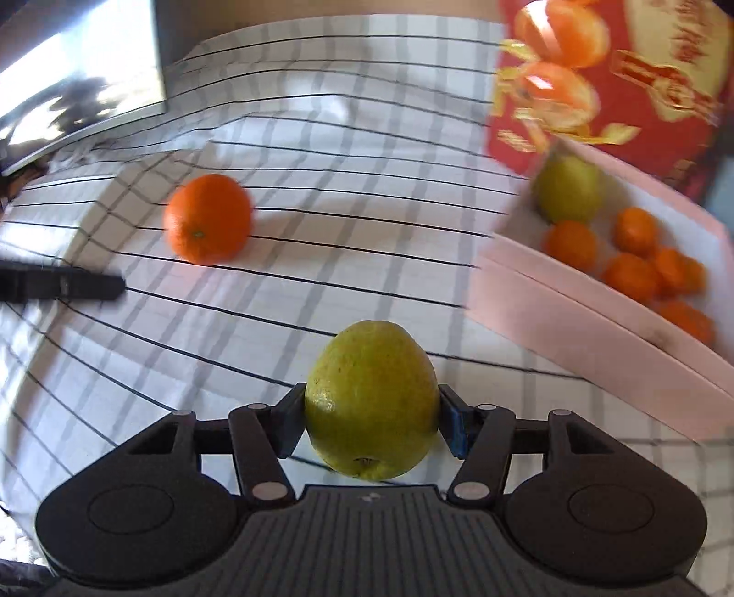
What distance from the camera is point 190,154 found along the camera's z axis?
1.182 ft

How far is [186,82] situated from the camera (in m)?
0.353

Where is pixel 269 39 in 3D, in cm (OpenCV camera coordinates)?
(-13.7, -36.2, 33.7)

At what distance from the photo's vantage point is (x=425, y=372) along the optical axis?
114 mm

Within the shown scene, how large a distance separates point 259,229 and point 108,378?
6.80 inches

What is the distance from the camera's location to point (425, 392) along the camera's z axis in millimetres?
109

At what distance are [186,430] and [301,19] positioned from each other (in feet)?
1.534

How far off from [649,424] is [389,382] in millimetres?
179

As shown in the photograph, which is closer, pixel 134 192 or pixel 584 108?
pixel 584 108

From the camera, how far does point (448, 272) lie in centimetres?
23.5

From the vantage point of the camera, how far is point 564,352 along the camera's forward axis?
0.569ft

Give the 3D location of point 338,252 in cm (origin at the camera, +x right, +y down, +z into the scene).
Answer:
(-2.5, -4.3, 25.2)

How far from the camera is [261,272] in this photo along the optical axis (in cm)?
24.2

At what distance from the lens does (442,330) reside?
0.204 meters

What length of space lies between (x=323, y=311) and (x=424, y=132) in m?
0.252

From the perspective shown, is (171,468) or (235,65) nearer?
(171,468)

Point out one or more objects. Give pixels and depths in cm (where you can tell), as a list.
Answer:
- screen (78,78)
- printed bag (610,69): 18.4 cm
- box (592,335): 15.3 cm
- checked cloth (348,193): 30.4 cm
- pear (371,397): 10.1 cm
- orange (208,218): 21.1 cm

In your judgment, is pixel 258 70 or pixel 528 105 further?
pixel 258 70
